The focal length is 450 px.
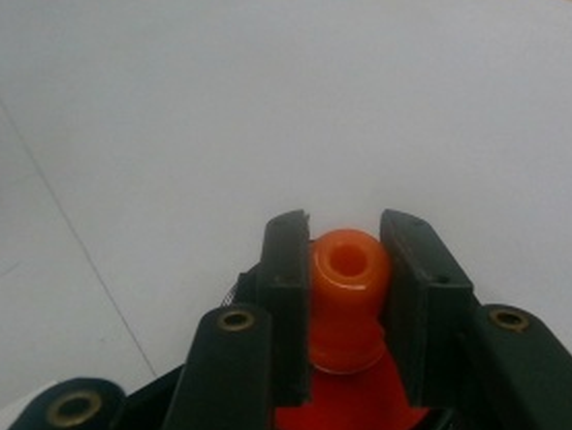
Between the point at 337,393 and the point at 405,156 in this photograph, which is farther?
the point at 405,156

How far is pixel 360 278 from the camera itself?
0.09 metres

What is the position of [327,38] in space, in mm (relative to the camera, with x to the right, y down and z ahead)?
(23, -99, 252)

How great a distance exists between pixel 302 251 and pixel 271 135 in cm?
11.6

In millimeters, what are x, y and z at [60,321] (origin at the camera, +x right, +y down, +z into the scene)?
(-69, 33, 140)

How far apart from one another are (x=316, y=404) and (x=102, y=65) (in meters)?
0.23

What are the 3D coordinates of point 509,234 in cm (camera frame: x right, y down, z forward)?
(7.4, 0.7, 14.6)

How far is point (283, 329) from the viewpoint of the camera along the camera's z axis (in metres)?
0.07

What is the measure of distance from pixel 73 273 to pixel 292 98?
4.81 inches

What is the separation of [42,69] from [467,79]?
22.5cm

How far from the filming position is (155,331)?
134mm

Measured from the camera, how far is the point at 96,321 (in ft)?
0.46

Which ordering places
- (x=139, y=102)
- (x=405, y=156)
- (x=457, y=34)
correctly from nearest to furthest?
(x=405, y=156)
(x=139, y=102)
(x=457, y=34)

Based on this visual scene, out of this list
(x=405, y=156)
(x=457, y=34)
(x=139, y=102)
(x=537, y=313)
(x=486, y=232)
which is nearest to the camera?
(x=537, y=313)

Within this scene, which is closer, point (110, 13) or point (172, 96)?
point (172, 96)

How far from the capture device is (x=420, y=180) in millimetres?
167

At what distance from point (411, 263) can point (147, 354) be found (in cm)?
8.6

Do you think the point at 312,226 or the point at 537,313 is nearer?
the point at 537,313

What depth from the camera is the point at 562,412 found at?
4.8 centimetres

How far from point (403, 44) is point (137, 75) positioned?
0.14 m

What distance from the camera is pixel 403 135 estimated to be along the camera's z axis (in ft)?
0.61

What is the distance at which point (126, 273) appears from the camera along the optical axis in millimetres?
150

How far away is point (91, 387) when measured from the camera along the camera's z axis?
61 mm
